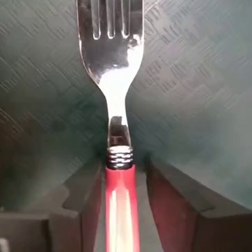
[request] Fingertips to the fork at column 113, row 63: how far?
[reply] 4.8 cm
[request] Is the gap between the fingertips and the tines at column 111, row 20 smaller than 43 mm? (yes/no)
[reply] no
